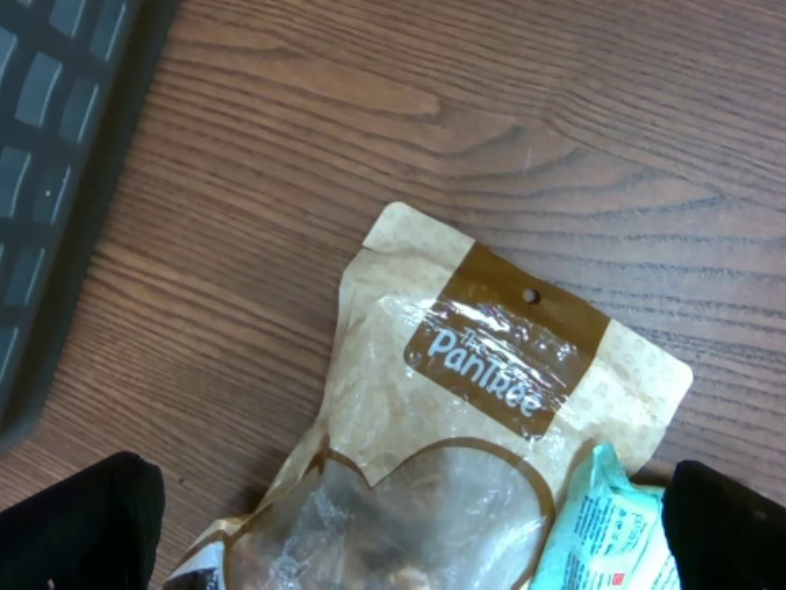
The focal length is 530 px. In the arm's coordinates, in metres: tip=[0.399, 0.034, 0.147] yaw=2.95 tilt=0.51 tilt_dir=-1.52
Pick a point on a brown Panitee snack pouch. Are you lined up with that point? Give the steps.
Brown Panitee snack pouch: at (492, 377)
Spot straight below the gripper: (445, 389)
Error right in the picture ~ 0.019 m
Error up in the picture ~ 0.005 m
Picture right, in the arm's axes = (cos(yaw), sin(yaw)) = (cos(2.95), sin(2.95)) = (-0.982, 0.190)
Picture up, in the arm's axes = (-sin(yaw), cos(yaw)) = (-0.190, -0.982)
Move = error right * picture right + error up * picture up = 0.019 * (-0.982, 0.190) + 0.005 * (-0.190, -0.982) = (-0.020, -0.001) m
New position = tip + move = (0.399, 0.034) + (-0.020, -0.001) = (0.379, 0.033) m
Length of the move = sqrt((-0.020)**2 + (-0.001)**2) = 0.02002 m
Lined up (within 0.02 m)? 0.02002 >= 0.02, so no
